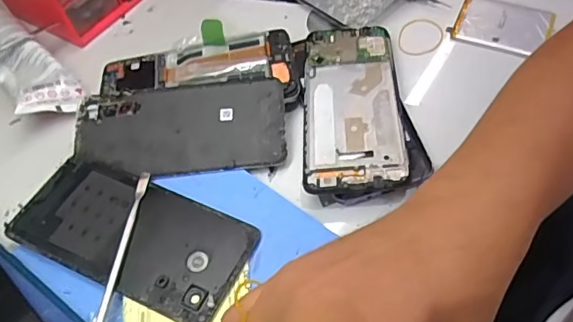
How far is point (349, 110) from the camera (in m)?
0.394
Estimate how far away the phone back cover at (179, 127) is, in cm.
38.0
